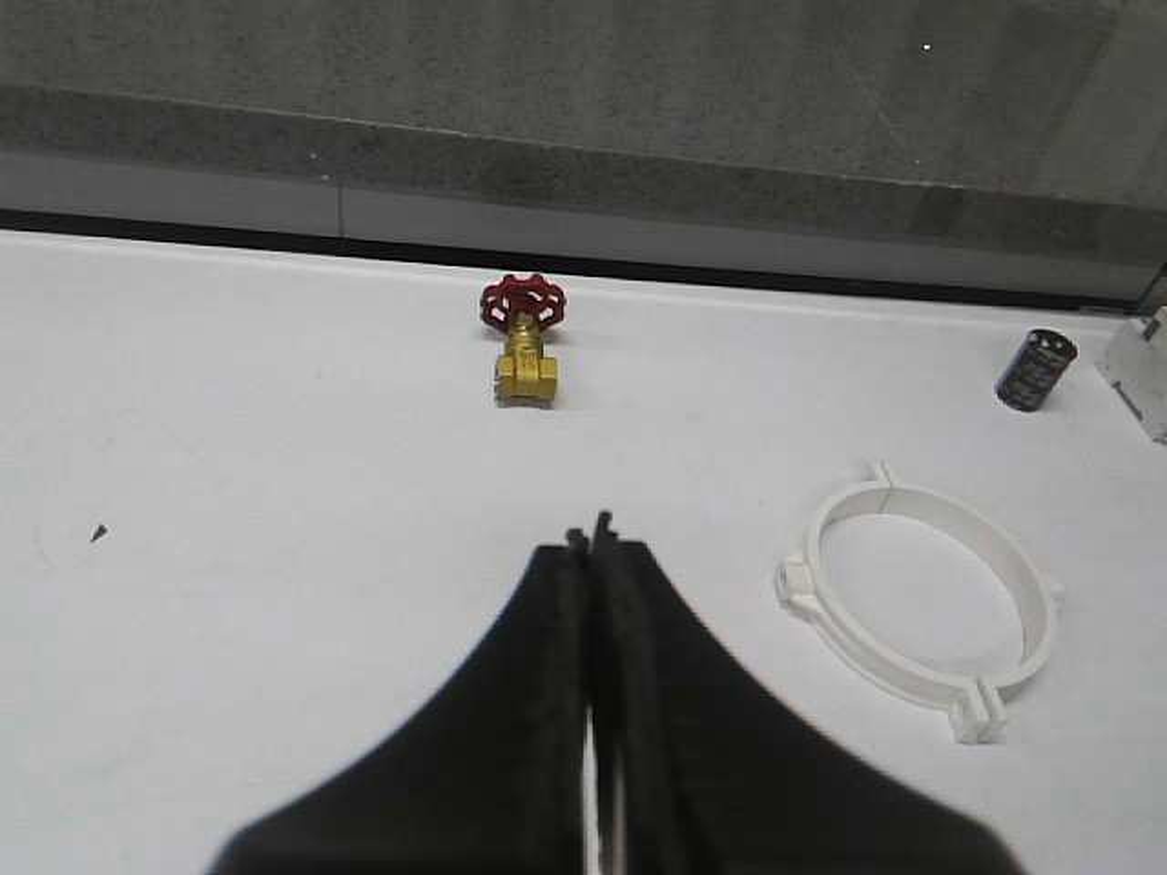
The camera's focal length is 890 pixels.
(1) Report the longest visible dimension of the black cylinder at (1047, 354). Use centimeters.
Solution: Estimated 5.4 cm.
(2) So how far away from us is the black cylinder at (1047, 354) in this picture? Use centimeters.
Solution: It's about 55.4 cm away.
